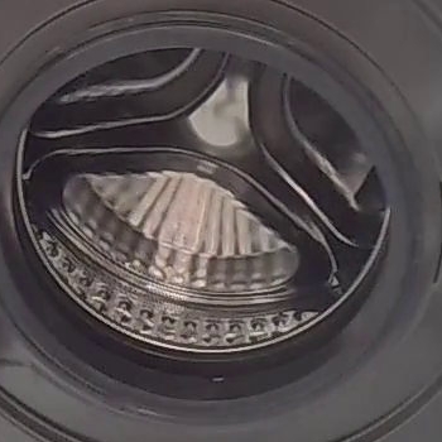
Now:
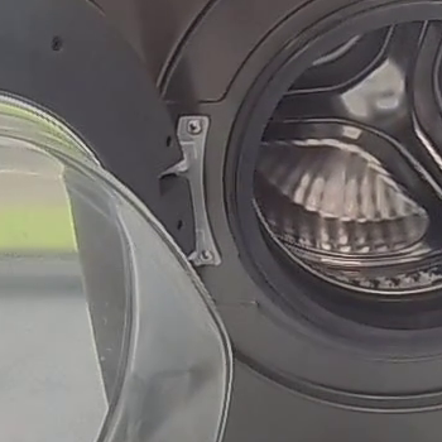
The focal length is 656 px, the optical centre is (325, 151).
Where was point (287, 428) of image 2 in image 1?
out of view
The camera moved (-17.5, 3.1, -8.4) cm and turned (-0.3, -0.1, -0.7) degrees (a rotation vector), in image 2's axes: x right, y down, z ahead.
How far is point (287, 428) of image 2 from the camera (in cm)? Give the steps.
In image 1: out of view, so can't triangulate
Depth by eye ~ 61.2 cm
